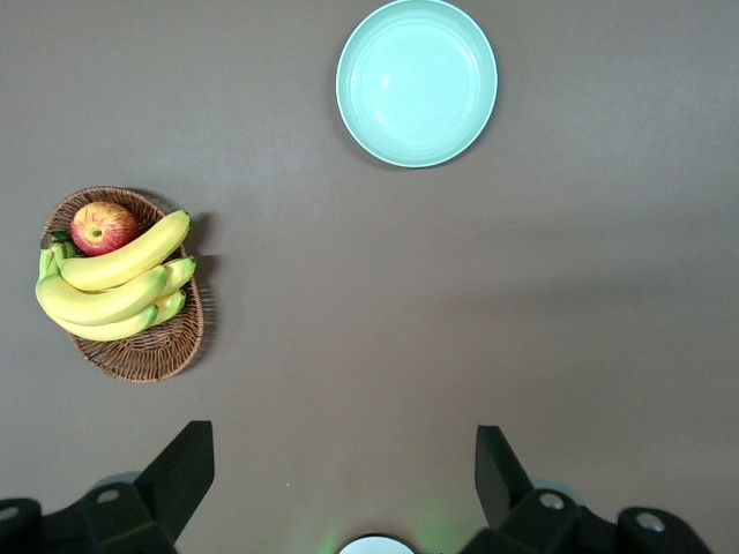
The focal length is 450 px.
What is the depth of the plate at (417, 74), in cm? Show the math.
Actual size: about 19.9 cm
Edge pixels: (336, 83), (497, 83)
Apparent size = 497 - 336 = 161 px
Depth = focal length * actual size / apparent size = 450 * 19.9 / 161 = 55.6 cm
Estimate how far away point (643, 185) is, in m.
0.588
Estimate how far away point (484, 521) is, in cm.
70.3
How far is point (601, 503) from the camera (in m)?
0.687
